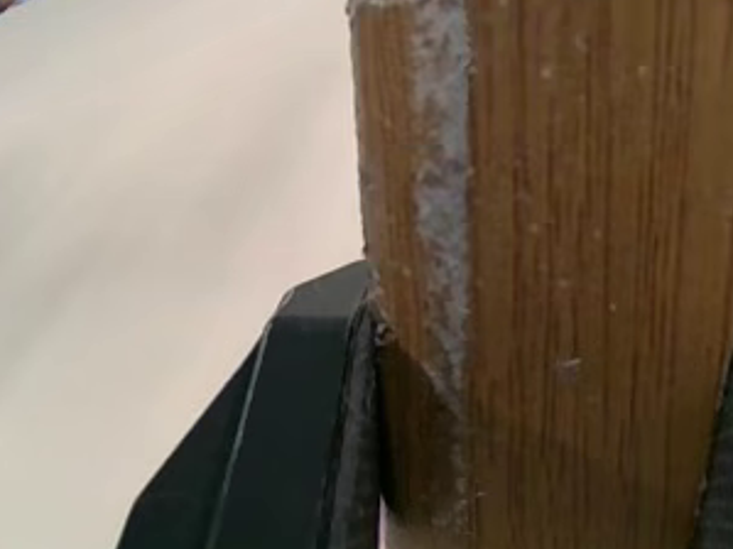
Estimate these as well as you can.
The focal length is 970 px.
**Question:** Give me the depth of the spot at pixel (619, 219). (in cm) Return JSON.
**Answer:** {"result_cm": 6.5}

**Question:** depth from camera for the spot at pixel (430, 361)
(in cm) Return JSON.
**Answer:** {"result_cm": 7.1}

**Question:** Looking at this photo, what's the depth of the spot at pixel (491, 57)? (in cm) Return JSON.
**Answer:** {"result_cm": 6.2}

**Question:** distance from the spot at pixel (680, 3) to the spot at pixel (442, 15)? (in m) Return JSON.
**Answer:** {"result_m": 0.015}

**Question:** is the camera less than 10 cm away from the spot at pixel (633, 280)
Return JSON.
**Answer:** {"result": true}

